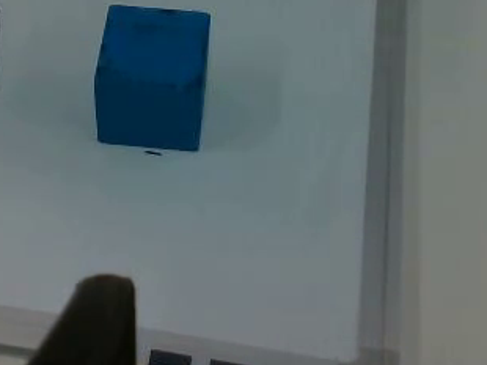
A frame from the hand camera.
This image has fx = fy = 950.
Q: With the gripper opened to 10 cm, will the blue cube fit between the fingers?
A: Yes
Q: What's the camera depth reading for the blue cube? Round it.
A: 43 cm
